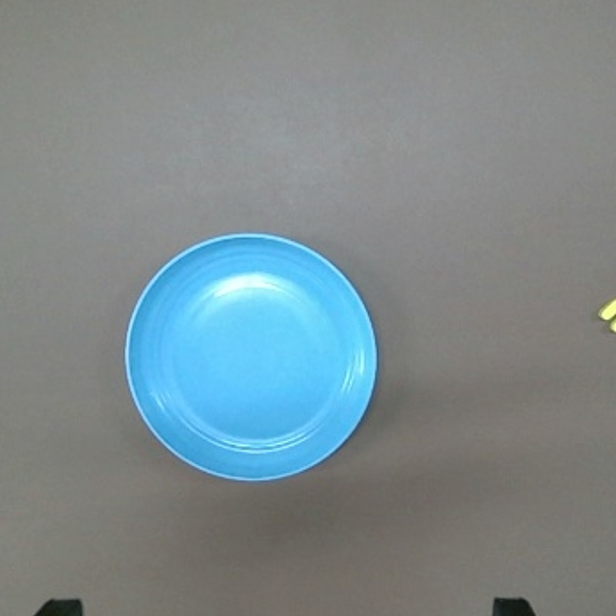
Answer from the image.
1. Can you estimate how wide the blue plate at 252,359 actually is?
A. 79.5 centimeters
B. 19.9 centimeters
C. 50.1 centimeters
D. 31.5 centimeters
B
